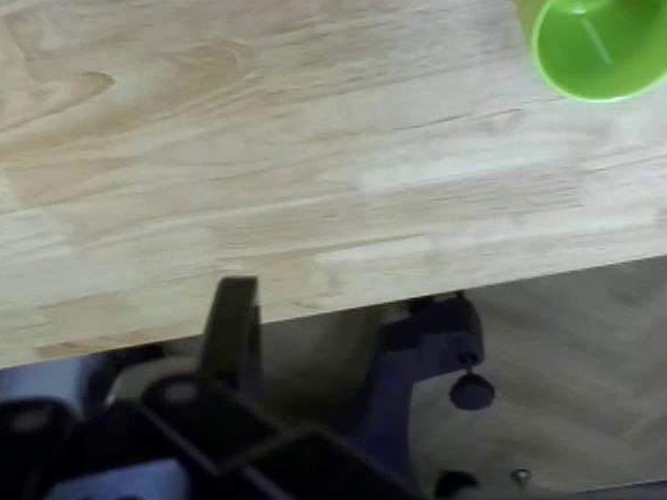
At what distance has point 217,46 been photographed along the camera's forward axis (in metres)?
0.54

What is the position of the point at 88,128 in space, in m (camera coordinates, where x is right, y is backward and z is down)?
(-0.171, -0.584, -0.085)

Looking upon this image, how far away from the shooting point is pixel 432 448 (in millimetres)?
2293

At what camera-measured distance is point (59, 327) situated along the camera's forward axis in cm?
73.5

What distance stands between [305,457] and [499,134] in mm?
522

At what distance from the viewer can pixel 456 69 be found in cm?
55.2

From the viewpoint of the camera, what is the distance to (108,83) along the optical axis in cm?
55.8

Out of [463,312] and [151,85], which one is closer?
[151,85]

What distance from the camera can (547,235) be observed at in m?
0.66

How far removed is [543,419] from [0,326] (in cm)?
173.0

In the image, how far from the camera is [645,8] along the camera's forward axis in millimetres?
474

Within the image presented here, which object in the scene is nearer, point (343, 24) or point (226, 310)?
point (226, 310)

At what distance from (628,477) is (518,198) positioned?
79.56 inches

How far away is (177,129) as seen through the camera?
23.03 inches

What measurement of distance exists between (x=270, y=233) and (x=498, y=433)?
5.679 feet

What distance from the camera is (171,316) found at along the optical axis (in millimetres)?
727

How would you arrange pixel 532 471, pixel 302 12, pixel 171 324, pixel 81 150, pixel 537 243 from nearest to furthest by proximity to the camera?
pixel 302 12 → pixel 81 150 → pixel 537 243 → pixel 171 324 → pixel 532 471

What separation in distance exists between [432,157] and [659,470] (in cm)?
207.8

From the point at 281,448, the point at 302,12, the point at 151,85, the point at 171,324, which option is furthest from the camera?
the point at 171,324

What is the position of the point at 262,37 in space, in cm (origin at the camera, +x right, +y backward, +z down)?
(-4.6, -53.4, -13.6)

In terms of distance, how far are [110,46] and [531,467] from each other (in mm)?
2081

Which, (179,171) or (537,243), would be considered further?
(537,243)

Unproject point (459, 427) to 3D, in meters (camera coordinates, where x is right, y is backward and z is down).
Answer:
(0.326, -2.226, 0.462)
